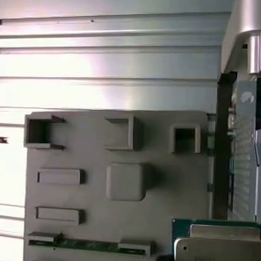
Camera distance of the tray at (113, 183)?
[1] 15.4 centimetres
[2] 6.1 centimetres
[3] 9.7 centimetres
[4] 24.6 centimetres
4
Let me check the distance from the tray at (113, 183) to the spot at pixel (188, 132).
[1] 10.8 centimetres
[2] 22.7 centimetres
1
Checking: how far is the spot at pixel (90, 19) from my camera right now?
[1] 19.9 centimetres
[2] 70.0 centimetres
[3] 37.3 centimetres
3
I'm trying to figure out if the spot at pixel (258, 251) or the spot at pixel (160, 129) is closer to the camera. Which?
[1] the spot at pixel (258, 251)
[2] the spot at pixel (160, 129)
1
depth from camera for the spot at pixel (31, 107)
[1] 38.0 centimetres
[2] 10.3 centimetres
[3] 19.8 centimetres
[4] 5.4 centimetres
1
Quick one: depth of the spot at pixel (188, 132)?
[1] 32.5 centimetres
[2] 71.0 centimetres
1
